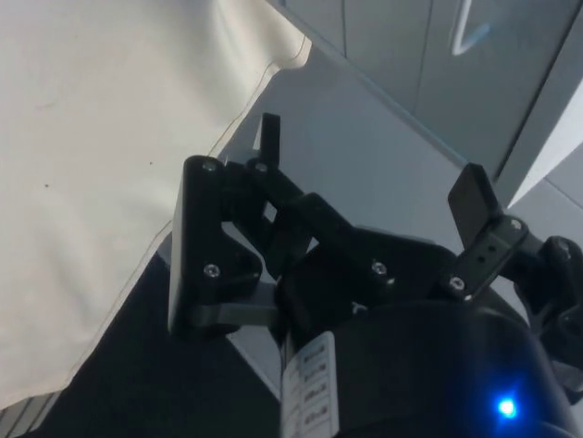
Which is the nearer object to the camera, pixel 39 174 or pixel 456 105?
pixel 456 105

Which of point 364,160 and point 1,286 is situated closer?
point 1,286

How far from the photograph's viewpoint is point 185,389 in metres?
1.266

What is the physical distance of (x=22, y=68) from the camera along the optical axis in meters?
0.469

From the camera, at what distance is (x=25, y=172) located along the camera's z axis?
1.802 feet

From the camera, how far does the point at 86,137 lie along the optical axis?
0.570 metres

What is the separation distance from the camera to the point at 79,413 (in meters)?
1.046

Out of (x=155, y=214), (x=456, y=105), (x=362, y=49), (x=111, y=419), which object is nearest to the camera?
(x=456, y=105)

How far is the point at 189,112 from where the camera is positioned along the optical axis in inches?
25.45

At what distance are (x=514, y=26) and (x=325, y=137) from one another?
1110 mm

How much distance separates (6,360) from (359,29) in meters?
0.636

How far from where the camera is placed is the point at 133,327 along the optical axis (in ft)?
4.045

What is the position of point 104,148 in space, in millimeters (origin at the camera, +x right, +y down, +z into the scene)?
(-198, -74, 599)

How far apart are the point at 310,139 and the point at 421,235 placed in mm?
364

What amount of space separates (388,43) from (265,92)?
1100 mm

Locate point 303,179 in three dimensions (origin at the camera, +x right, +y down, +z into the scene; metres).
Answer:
(0.029, -0.100, 1.408)

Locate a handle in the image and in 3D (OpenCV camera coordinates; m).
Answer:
(462, 31), at (0.082, -0.090, 0.274)

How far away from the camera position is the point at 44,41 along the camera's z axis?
1.523 ft
